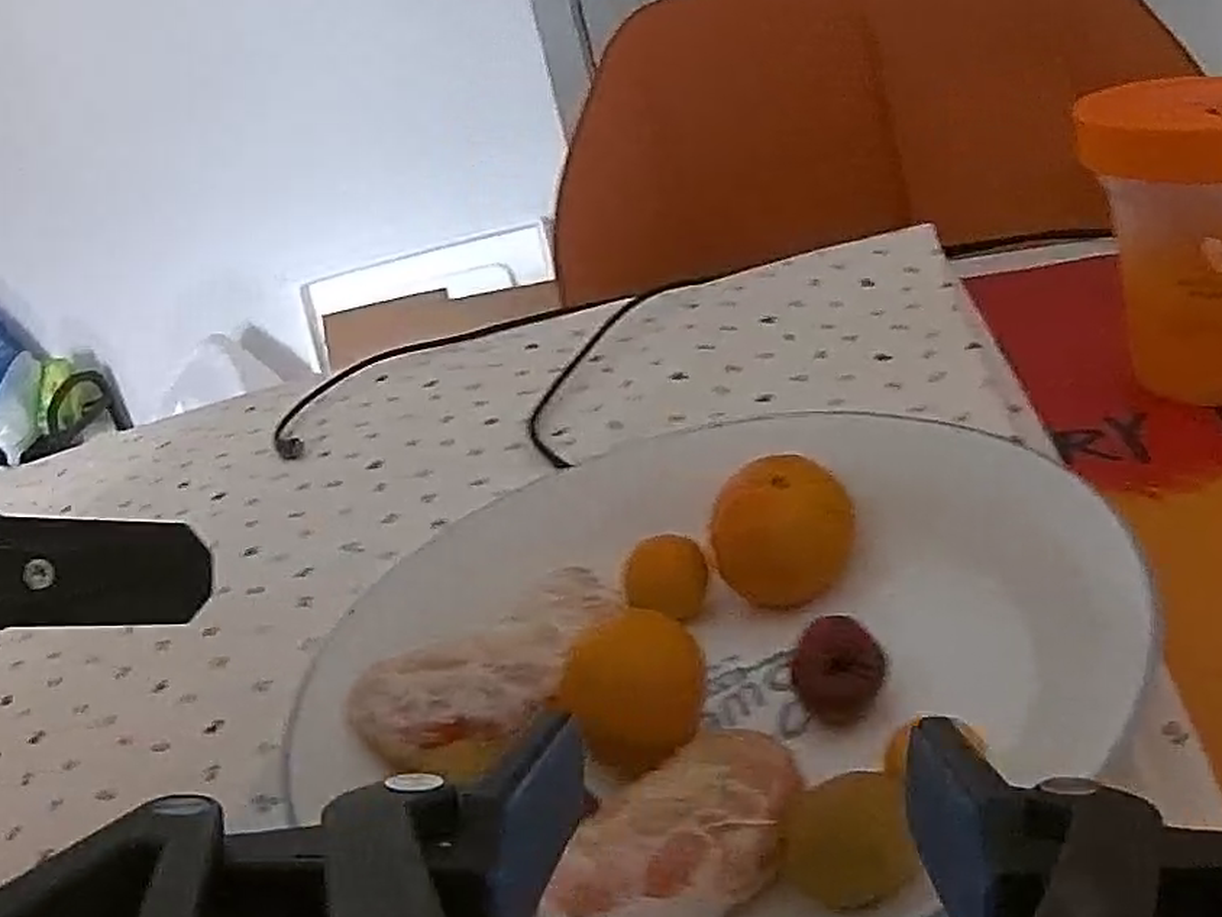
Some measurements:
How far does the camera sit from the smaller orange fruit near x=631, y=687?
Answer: 9.1 in
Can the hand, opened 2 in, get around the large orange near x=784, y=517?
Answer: Yes
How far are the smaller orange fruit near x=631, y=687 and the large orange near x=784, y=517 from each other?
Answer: 2.7 in
